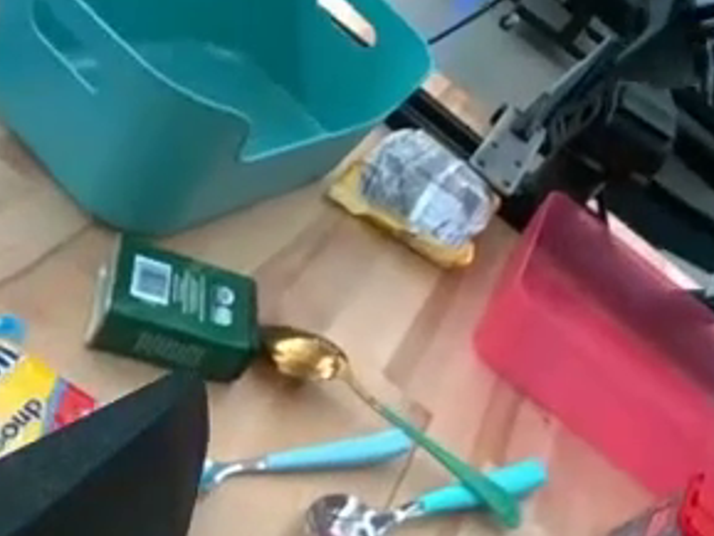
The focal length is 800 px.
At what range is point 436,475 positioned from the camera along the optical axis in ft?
1.563

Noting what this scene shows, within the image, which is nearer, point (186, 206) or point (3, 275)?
point (3, 275)

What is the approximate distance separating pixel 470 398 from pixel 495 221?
239 millimetres

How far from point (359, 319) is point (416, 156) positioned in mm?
173

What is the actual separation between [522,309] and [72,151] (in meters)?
0.299

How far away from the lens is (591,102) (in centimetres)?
67.4

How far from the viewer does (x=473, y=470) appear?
18.73 inches

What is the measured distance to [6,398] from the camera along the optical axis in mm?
325

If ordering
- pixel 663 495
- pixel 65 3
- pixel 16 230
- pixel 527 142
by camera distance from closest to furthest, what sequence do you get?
1. pixel 65 3
2. pixel 16 230
3. pixel 663 495
4. pixel 527 142

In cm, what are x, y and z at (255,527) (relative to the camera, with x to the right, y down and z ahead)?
(-4.8, 12.6, 39.4)

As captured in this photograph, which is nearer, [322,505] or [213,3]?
[322,505]

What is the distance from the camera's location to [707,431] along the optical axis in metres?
0.662

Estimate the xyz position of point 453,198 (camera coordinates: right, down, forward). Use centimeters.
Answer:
(7.8, -5.5, 63.4)

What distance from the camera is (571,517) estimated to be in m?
0.516

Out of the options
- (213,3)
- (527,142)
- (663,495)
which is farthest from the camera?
(527,142)

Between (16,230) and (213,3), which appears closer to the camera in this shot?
(16,230)

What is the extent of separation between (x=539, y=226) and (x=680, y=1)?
0.199 m

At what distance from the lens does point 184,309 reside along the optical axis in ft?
1.377

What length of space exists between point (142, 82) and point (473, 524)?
1.000 feet

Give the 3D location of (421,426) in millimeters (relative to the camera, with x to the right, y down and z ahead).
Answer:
(41, 99, 502)

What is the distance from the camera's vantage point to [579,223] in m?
0.682

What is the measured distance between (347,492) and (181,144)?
0.668 feet

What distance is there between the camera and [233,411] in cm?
43.4
